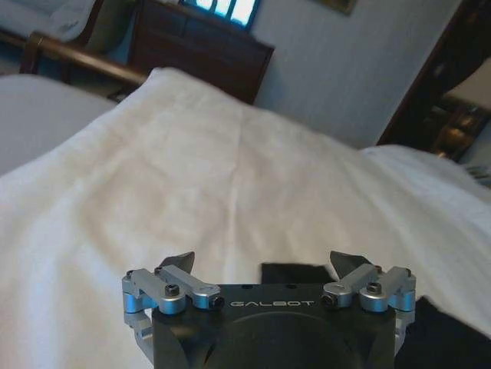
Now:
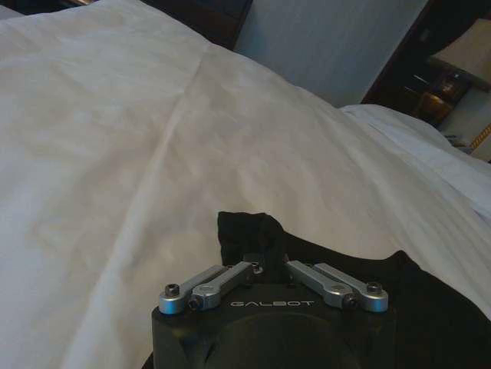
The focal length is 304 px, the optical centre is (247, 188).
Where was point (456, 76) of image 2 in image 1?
[473, 110]
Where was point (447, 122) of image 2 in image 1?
[470, 153]
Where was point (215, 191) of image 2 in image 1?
[273, 253]
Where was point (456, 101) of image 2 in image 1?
[476, 133]
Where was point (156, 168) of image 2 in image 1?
[232, 240]
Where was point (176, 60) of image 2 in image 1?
[221, 132]
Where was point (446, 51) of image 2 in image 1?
[461, 88]
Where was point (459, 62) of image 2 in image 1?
[475, 98]
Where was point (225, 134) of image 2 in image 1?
[271, 201]
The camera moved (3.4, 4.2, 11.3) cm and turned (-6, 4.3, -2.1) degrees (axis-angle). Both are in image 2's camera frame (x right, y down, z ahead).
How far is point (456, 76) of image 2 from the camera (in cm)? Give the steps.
Same point in image 1: (473, 110)
Lens distortion: small
Without the rotation = (473, 110) rotated by (6, -4.3, 2.1) degrees = (449, 88)
Disparity in y = 88 - 76 = 12 px
Pixels from centre = 88 - 188 = -100 px
Depth = (focal length * move down - pixels from centre * move ahead) / disparity = (304 * 4.2 - (-100) * 11.3) / 12 = (1276.8 - (-1130)) / 12 = 2406.8 / 12 = 200.6 cm
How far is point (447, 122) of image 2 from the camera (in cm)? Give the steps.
Same point in image 1: (470, 153)
Lens distortion: small
Without the rotation = (470, 153) rotated by (6, -4.3, 2.1) degrees = (441, 130)
Disparity in y = 130 - 122 = 8 px, too small to triangulate
Depth ≈ 222.6 cm
